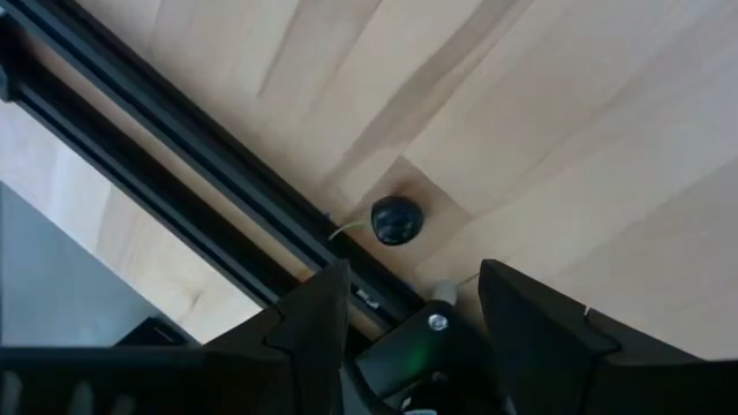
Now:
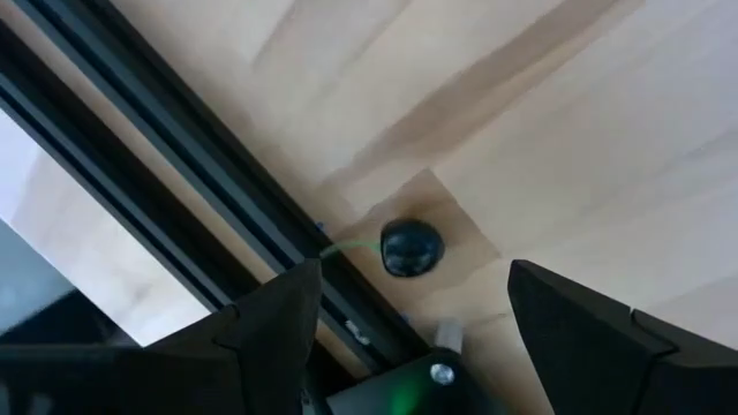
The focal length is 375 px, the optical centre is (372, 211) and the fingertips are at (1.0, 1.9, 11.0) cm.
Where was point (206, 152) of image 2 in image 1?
[231, 167]
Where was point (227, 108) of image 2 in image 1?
[244, 133]
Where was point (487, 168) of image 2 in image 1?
[446, 147]
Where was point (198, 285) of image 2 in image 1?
[242, 279]
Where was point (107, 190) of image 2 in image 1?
[162, 209]
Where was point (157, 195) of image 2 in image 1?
[199, 208]
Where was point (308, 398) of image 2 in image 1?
[340, 363]
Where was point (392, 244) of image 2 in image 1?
[381, 218]
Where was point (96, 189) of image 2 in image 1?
[153, 208]
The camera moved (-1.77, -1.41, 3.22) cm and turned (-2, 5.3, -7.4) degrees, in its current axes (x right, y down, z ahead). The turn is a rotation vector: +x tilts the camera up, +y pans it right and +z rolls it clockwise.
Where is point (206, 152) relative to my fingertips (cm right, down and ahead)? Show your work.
Match in image 1: (231, 167)
Lens distortion: small
Corrected for the turn = (231, 167) rotated by (2, -5.3, 7.4) degrees = (197, 131)
Disparity in y = 131 - 152 = -21 px
Pixels from centre = 131 - 211 = -80 px
Depth = (focal length × move down - pixels from centre × move ahead) / disparity = (375 × (-1.41) - (-80) × 3.22) / (-21) = (-528.75 - (-257.6)) / (-21) = -271.15 / (-21) = 12.9 cm
Right of the camera = (x - centre x) × depth / focal length = (206 - 372) × 12.9 / 375 = -5.7 cm
Down from the camera = (y - centre y) × depth / focal length = (152 - 211) × 12.9 / 375 = -2.0 cm
From the fingertips = (right, down, depth) - fingertips = (-5.7, -2.0, 12.9) - (1.0, 1.9, 11.0) = (-6.7, -3.9, 1.9) cm
Between the fingers? no
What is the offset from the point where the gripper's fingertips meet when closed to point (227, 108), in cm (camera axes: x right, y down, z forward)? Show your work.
Match in image 1: (244, 133)
Lens distortion: small
Corrected for the turn = (244, 133) rotated by (2, -5.3, 7.4) degrees = (215, 97)
Disparity in x = 215 - 227 = -12 px
Pixels from centre = 215 - 372 = -157 px
Depth = (focal length × move right - pixels from centre × move ahead) / disparity = (375 × (-1.77) - (-157) × 3.22) / (-12) = (-663.75 - (-505.54)) / (-12) = -158.21 / (-12) = 13.2 cm
Right of the camera = (x - centre x) × depth / focal length = (227 - 372) × 13.2 / 375 = -5.1 cm
Down from the camera = (y - centre y) × depth / focal length = (108 - 211) × 13.2 / 375 = -3.6 cm
From the fingertips = (right, down, depth) - fingertips = (-5.1, -3.6, 13.2) - (1.0, 1.9, 11.0) = (-6.1, -5.5, 2.2) cm
Between the fingers? no
